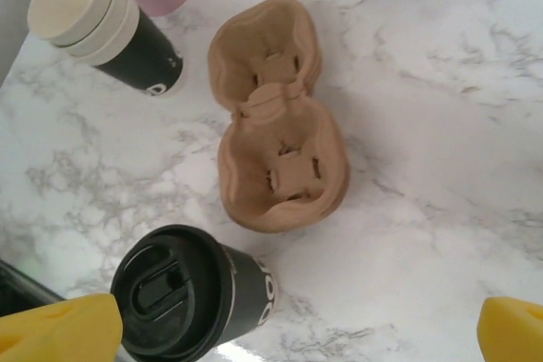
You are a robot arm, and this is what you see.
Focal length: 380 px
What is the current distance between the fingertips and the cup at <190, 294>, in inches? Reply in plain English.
The straight-line distance between the gripper tips and the cup at <190, 294> is 5 inches.
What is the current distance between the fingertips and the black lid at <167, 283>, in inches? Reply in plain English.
The straight-line distance between the gripper tips and the black lid at <167, 283> is 6 inches.
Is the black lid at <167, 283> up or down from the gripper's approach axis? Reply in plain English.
To aim directly at the black lid at <167, 283>, the end effector must shift, in its own frame, down.
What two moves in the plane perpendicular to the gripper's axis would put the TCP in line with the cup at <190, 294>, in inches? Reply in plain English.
Aligning the claw with the cup at <190, 294> in the gripper's frame takes 2 inches to the left and 3 inches down.
